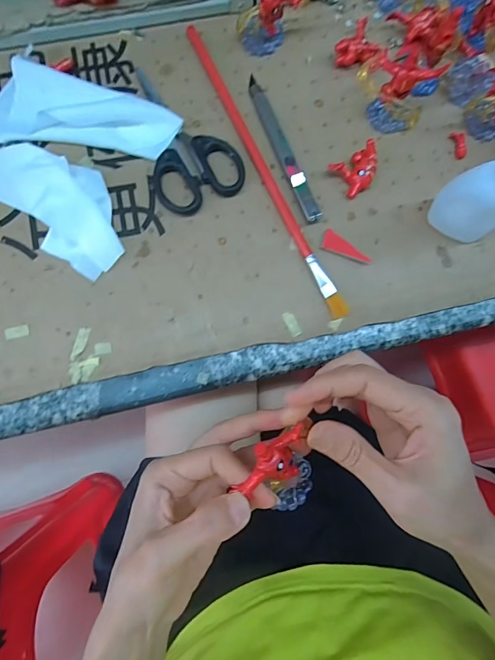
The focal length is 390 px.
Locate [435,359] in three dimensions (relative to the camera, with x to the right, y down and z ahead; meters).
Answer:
(0.292, 0.046, 0.604)

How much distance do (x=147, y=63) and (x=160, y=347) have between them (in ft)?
0.761

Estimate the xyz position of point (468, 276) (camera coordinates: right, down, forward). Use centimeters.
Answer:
(16.8, -4.0, 29.5)

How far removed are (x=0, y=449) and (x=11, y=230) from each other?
3.362 ft

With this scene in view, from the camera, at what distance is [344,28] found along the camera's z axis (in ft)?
1.082

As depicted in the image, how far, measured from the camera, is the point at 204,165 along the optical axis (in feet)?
0.971

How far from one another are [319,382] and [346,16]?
12.69 inches

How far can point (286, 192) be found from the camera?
0.978 ft

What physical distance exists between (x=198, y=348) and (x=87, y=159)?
0.559ft

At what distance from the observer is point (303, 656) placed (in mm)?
264

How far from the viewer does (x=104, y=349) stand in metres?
0.274

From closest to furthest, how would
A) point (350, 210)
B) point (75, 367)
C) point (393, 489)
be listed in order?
1. point (393, 489)
2. point (75, 367)
3. point (350, 210)

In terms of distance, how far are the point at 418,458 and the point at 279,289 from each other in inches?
5.68

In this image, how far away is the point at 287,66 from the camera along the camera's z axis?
0.322m

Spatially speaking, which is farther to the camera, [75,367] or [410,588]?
[410,588]

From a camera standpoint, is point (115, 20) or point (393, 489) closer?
point (393, 489)

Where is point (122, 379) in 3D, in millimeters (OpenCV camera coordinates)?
(-90, 35, 279)

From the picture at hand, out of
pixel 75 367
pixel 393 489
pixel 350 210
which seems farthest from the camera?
pixel 350 210

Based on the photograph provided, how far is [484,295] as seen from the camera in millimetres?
295

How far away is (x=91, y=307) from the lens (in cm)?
27.7

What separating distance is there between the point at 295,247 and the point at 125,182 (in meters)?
0.138

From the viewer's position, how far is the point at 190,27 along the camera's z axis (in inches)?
12.55

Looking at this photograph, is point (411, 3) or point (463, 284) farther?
point (411, 3)
